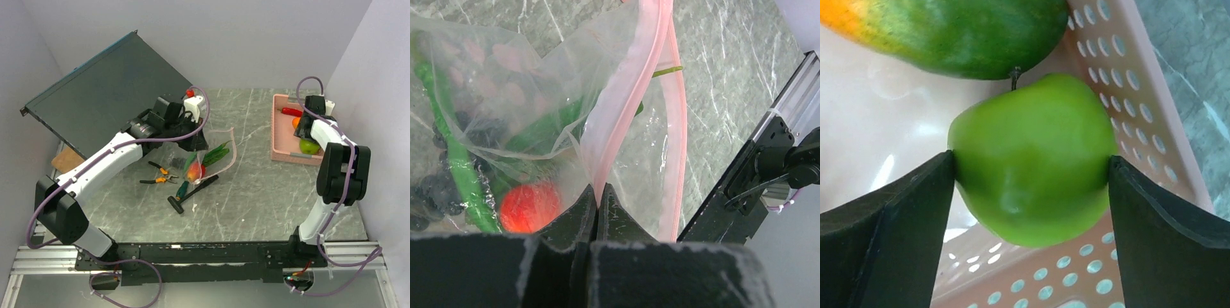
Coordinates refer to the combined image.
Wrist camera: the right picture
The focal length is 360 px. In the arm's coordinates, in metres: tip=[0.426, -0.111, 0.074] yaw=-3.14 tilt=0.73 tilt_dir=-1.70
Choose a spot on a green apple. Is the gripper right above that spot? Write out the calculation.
Green apple: at (1034, 135)
Where the gripper would land: (1030, 161)
Gap right in the picture ≈ 0.000 m
Gap up in the picture ≈ 0.014 m
Picture right, in the arm's axes = (cos(yaw), sin(yaw)) = (cos(-3.14), sin(-3.14)) = (-1.000, -0.002)
Picture up, in the arm's axes = (-sin(yaw), cos(yaw)) = (0.002, -1.000)
Move = gap right × picture right + gap up × picture up = 0.000 × (-1.000, -0.002) + 0.014 × (0.002, -1.000) = (0.000, -0.014) m
New position = tip + move = (0.426, -0.111) + (0.000, -0.014) = (0.426, -0.125) m
Length of the move = √(0.000² + (-0.014)²) = 0.014 m
Lined up (within 0.02 m)? 0.014 < 0.02, so yes
